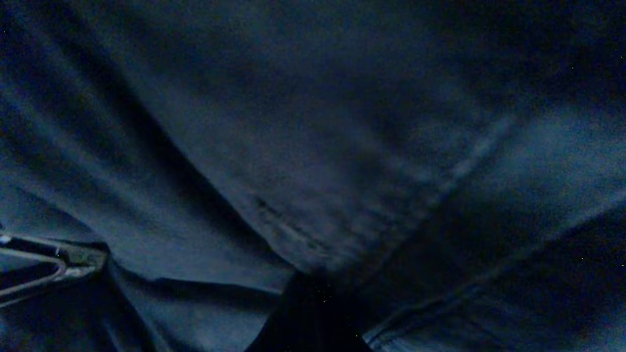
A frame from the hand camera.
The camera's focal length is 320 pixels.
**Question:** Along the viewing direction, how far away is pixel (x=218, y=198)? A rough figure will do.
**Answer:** About 10 cm

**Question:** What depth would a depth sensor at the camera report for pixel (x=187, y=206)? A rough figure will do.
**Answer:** About 10 cm

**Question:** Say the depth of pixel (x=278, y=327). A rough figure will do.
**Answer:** About 6 cm

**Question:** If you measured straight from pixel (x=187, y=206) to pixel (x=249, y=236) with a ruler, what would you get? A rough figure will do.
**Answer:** About 2 cm

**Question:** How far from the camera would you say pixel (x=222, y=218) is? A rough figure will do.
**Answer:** About 10 cm

